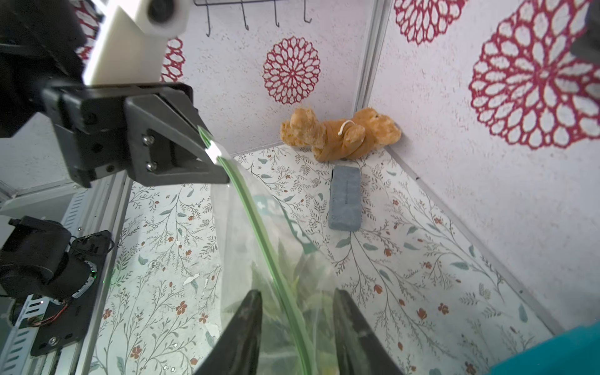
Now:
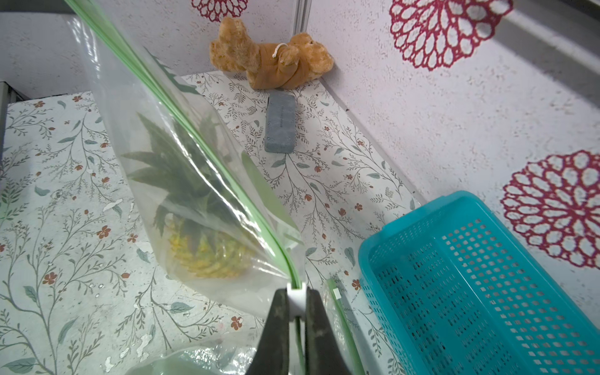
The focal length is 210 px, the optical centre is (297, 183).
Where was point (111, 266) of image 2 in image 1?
[183, 348]
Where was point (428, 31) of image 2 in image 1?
[526, 108]
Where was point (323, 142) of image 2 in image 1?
[392, 219]
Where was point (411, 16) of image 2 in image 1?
[498, 92]
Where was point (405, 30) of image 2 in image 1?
[492, 105]
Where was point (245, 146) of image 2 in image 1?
[309, 221]
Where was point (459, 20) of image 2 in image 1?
[575, 98]
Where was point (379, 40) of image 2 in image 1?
[456, 113]
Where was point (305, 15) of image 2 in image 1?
[369, 87]
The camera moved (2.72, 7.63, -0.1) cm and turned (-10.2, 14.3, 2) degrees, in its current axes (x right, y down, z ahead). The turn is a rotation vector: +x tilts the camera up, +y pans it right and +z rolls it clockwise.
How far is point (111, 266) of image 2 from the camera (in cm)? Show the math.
In image 1: (183, 348)
Lens distortion: small, but non-square pixels can throw off triangulation
Estimated depth ≈ 32.1 cm
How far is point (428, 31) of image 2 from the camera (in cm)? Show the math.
In image 1: (526, 108)
Lens distortion: small, but non-square pixels can throw off triangulation
Estimated depth ≈ 39.4 cm
